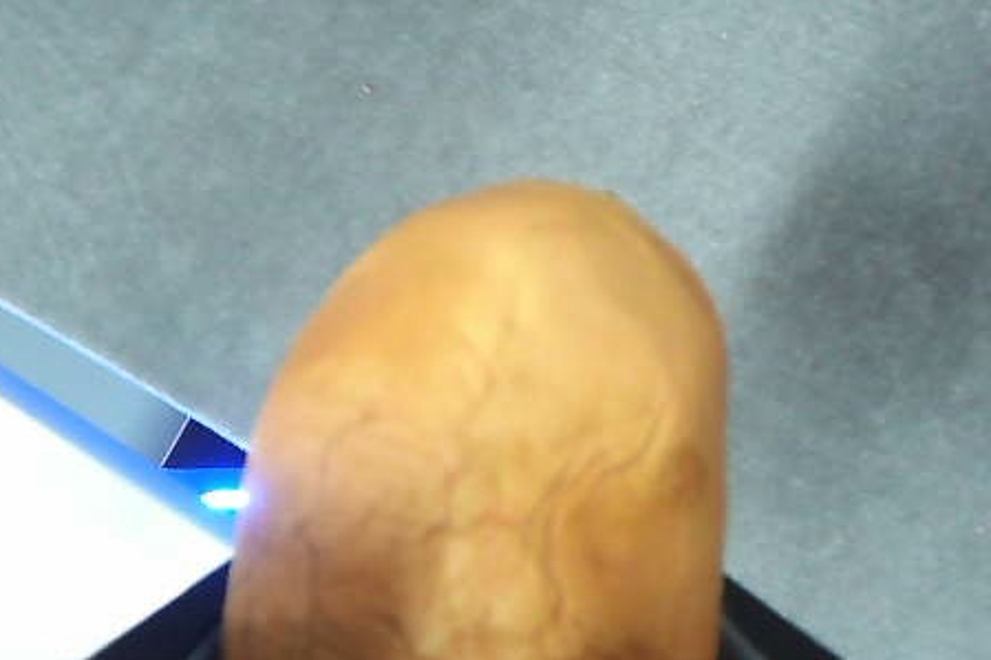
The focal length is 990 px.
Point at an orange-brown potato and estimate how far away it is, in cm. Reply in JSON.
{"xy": [473, 605], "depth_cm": 8.4}
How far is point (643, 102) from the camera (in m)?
0.27
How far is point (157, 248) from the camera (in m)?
0.30
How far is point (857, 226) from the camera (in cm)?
25.9
